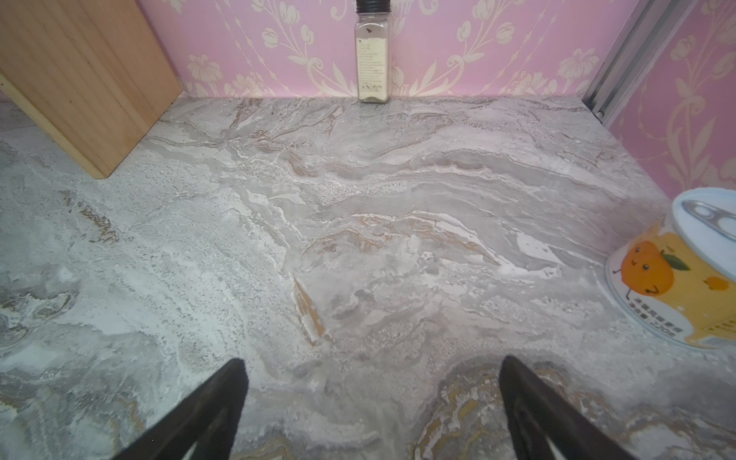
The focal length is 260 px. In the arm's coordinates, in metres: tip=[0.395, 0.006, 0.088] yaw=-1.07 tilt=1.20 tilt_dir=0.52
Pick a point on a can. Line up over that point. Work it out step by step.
Can: at (671, 275)
Going straight down, the gripper lands at: (372, 408)
Gap right in the picture ≈ 0.179 m
Gap up in the picture ≈ 0.055 m
Picture right, in the arm's axes = (cos(yaw), sin(yaw)) = (cos(-1.07), sin(-1.07)) = (0.480, -0.877)
Picture up, in the arm's axes = (-sin(yaw), cos(yaw)) = (0.877, 0.480)
Move = gap right × picture right + gap up × picture up = 0.179 × (0.480, -0.877) + 0.055 × (0.877, 0.480) = (0.134, -0.131) m
Target = tip + move = (0.395, 0.006) + (0.134, -0.131) = (0.529, -0.125) m
Distance to move = √(0.134² + (-0.131)²) = 0.187 m
Lined up to begin with (within 0.02 m)? 0.187 ≥ 0.02, so no
